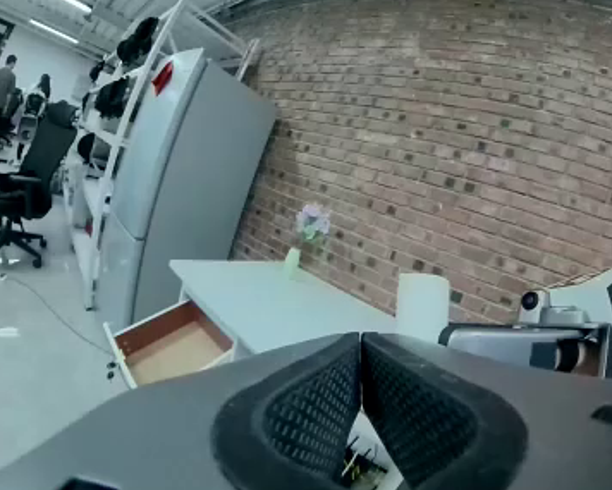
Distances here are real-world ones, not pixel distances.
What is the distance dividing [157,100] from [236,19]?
1.65 m

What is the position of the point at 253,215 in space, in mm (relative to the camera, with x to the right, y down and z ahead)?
(-311, -169, 1544)

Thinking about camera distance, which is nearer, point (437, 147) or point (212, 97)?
point (437, 147)

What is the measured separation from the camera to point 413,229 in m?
1.00

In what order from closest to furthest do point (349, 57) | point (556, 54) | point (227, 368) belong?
point (227, 368) < point (556, 54) < point (349, 57)

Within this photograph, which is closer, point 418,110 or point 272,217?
point 418,110

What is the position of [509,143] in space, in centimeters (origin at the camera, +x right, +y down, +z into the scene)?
(78.1, -38.3, 76.0)

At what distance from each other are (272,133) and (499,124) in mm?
1231

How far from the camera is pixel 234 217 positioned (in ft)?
4.83

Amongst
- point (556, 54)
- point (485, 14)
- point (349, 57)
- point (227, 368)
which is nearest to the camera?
point (227, 368)

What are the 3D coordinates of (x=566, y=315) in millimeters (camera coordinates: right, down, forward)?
(196, 64, 140)

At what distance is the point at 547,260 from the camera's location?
0.69 metres

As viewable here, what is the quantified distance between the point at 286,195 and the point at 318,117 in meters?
0.46

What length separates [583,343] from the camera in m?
0.12

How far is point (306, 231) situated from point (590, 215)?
1.11 metres

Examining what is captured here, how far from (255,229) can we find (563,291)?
1469 millimetres

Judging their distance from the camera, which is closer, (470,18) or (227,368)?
(227,368)

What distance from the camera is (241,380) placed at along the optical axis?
3.15 inches

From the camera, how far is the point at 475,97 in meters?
0.83

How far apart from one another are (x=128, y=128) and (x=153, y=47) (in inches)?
18.98

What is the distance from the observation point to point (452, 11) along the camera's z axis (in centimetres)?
85.4

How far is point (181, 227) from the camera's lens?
1.24 metres

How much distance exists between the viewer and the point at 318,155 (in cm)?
129.2
